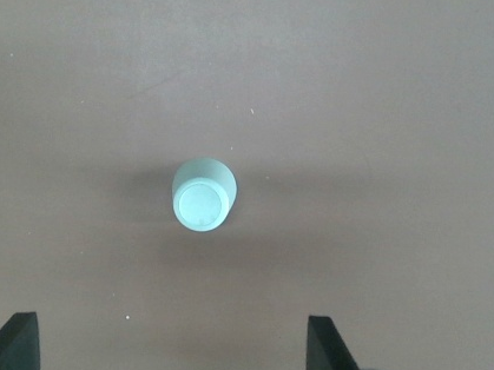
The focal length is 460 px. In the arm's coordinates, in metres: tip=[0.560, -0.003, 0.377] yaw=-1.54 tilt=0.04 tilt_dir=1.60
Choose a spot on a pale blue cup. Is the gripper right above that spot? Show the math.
Pale blue cup: pixel (203, 189)
Spot straight below the gripper: (207, 186)
Offset right in the image ≈ -0.004 m
Offset up in the image ≈ -0.004 m
Image right, in the arm's axes = (cos(yaw), sin(yaw)) = (cos(-1.54), sin(-1.54)) = (0.031, -1.000)
Image up, in the arm's axes = (-sin(yaw), cos(yaw)) = (1.000, 0.031)
Move = offset right × image right + offset up × image up = -0.004 × (0.031, -1.000) + (-0.004) × (1.000, 0.031) = (-0.004, 0.004) m
Target = tip + move = (0.560, -0.003) + (-0.004, 0.004) = (0.556, 0.001) m
Length of the move = √((-0.004)² + 0.004²) = 0.006 m
Lined up (within 0.02 m)? 0.006 < 0.02, so yes
